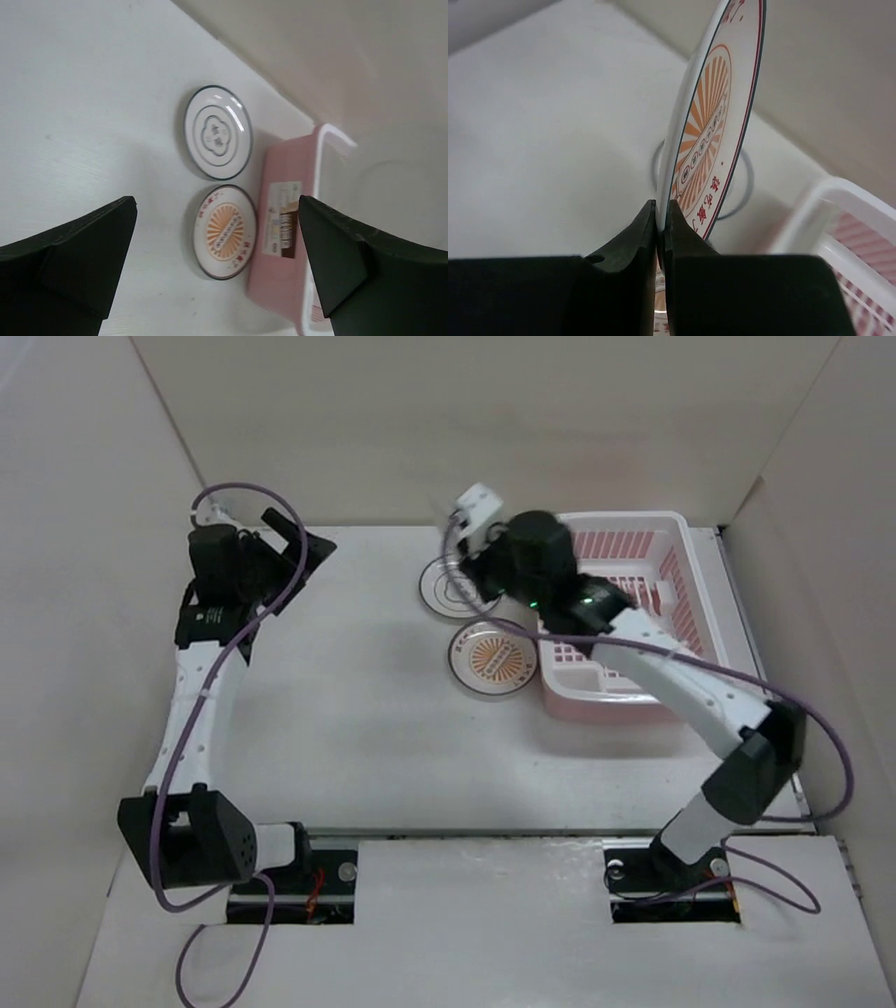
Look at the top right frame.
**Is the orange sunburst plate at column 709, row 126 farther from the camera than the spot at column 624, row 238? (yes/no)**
Yes.

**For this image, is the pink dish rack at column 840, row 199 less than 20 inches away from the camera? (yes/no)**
Yes.

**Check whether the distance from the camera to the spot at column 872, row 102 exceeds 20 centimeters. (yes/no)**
Yes.

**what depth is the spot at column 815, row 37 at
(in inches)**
Measured from the camera, the spot at column 815, row 37 is 16.2 inches away.

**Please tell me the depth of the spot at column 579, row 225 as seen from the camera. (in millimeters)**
In this image, the depth of the spot at column 579, row 225 is roughly 429 millimeters.

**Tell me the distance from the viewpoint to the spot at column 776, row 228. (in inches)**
Relative to the camera, the spot at column 776, row 228 sits at a depth of 19.0 inches.

